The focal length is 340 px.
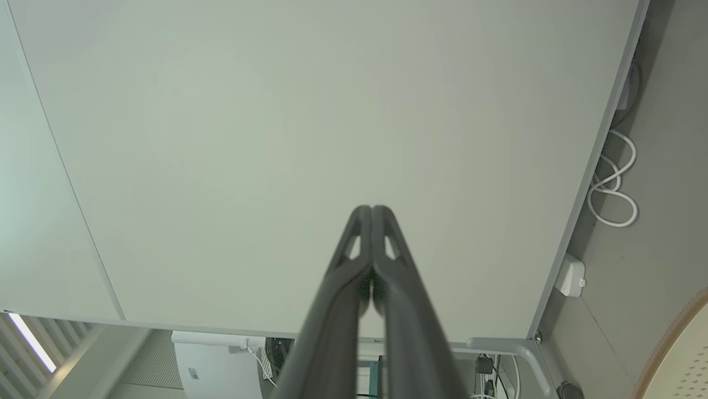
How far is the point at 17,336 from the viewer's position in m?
2.58

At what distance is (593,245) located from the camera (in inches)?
29.70

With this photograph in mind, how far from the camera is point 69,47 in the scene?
639 mm

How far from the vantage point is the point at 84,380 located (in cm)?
281.1

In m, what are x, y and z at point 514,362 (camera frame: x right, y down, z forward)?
(0.586, 0.595, 1.178)

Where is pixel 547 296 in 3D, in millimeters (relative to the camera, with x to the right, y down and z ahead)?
(507, 253, 841)

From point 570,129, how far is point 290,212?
2.033 ft

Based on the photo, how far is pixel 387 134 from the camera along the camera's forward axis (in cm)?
67.7

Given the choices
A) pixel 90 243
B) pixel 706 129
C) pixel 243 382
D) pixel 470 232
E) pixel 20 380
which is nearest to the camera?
pixel 706 129

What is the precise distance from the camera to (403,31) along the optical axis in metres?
0.58

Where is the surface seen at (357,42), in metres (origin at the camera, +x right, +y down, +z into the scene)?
(0.006, -0.281, 0.601)

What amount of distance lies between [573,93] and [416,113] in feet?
0.99

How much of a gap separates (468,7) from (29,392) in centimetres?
390.4

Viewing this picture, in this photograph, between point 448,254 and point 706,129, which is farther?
point 448,254

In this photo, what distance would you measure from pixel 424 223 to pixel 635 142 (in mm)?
460

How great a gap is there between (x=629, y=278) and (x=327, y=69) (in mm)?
732

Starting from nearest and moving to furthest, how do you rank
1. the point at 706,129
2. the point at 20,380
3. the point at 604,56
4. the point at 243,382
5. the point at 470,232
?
1. the point at 706,129
2. the point at 604,56
3. the point at 470,232
4. the point at 243,382
5. the point at 20,380

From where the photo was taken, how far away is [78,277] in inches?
37.08

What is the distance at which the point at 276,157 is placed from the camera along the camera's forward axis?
0.72 meters

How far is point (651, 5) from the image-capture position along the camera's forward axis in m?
0.58

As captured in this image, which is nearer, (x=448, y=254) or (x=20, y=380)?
(x=448, y=254)

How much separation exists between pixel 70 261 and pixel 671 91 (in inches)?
55.76

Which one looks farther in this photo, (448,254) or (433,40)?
(448,254)
